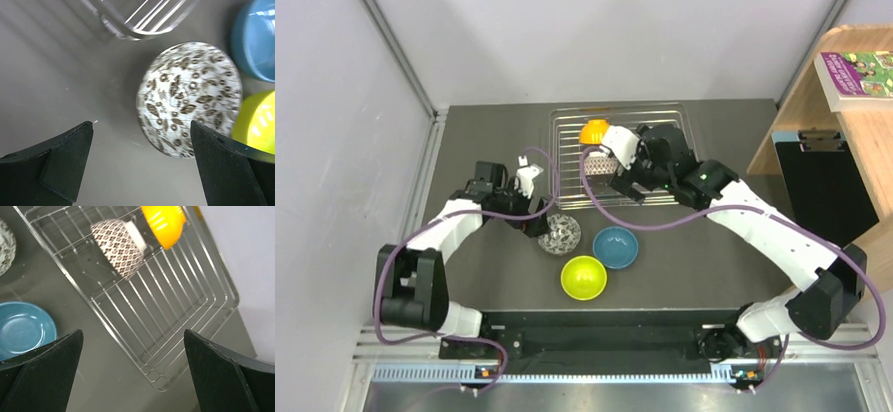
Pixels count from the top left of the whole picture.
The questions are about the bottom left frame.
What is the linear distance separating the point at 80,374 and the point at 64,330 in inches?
3.99

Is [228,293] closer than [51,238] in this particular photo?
No

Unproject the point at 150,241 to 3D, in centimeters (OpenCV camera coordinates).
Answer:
(3.4, -17.5, 42.4)

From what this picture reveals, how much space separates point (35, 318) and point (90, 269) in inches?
5.74

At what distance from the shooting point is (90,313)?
1.181 feet

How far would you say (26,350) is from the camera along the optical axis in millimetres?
301

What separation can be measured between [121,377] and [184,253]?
0.369 meters

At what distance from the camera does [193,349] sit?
0.126m

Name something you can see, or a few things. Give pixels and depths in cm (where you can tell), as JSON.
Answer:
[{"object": "blue bowl", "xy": [23, 328], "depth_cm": 30.0}, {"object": "wire dish rack", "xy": [180, 313]}, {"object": "pinkish diamond-patterned bowl", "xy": [121, 247], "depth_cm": 26.0}, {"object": "orange bowl", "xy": [164, 221], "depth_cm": 30.8}]

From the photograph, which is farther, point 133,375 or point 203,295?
point 203,295

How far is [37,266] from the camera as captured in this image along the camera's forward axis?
0.315 meters

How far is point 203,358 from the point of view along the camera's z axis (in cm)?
10.9

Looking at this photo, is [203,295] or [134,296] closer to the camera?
[134,296]

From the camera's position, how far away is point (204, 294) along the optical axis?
0.514 meters

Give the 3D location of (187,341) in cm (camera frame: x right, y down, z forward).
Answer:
(4.2, 2.6, 14.0)

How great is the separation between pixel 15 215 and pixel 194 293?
1.472 ft

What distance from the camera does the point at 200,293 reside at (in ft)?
1.661

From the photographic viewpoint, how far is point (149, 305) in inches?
16.80
